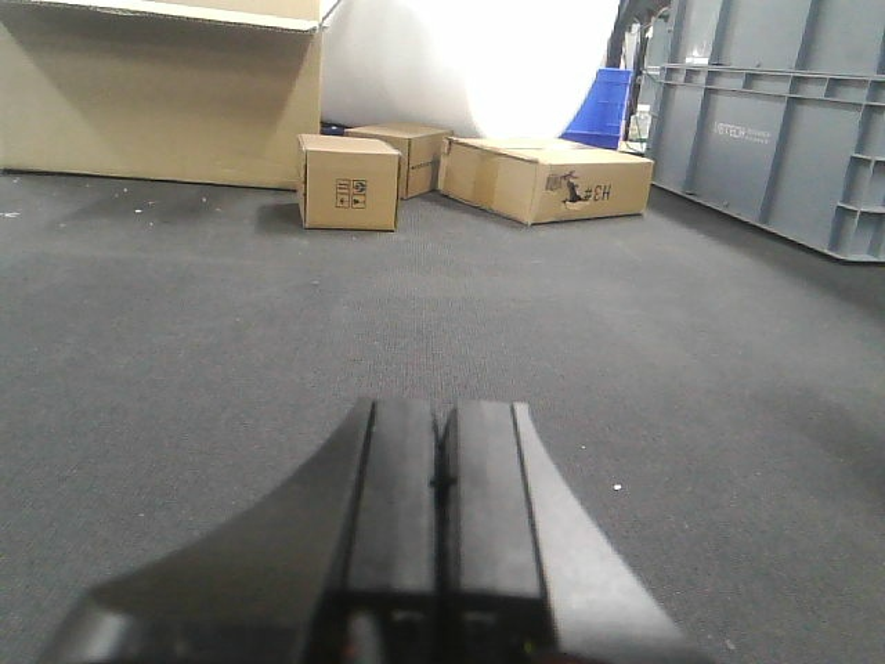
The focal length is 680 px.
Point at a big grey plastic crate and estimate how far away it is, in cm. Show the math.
Position in the image: (779, 148)
Edges: (765, 226), (773, 72)
Size in pixels = √((773 − 765)² + (226 − 72)²) = 154 px
Real size ≈ 21.5 cm
Distance from the camera = focal length × real size / size in pixels = 680 × 21.5 / 154 = 94.9 cm
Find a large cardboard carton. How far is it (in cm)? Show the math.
Position in the image: (349, 176)
Edges: (301, 180), (397, 184)
Size in pixels = √((397 − 301)² + (184 − 180)²) = 96 px
Real size ≈ 11.2 cm
Distance from the camera = focal length × real size / size in pixels = 680 × 11.2 / 96 = 79.3 cm
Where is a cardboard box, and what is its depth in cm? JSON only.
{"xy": [527, 180], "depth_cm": 91.8}
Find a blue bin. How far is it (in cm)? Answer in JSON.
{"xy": [598, 121], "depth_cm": 156.0}
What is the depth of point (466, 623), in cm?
7.3
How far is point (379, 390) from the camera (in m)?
0.45
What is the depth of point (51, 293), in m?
0.56
